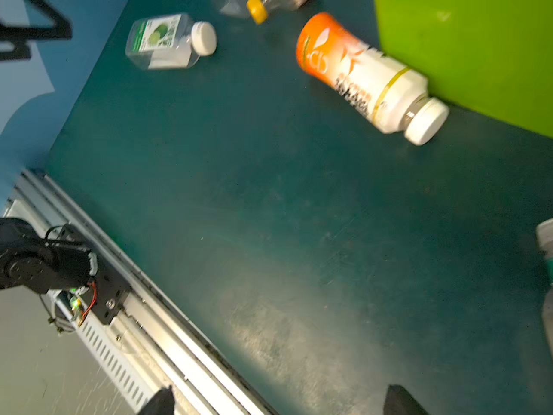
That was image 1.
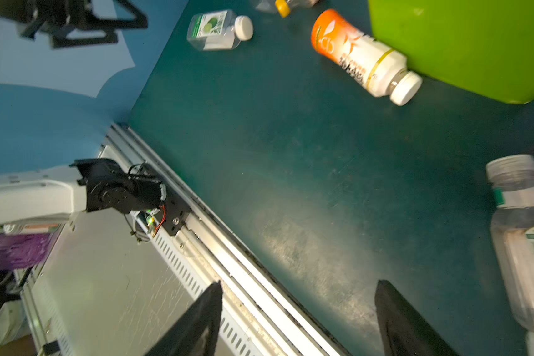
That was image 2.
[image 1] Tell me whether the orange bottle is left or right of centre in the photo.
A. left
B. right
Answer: B. right
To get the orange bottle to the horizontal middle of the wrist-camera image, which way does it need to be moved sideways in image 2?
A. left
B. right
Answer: A. left
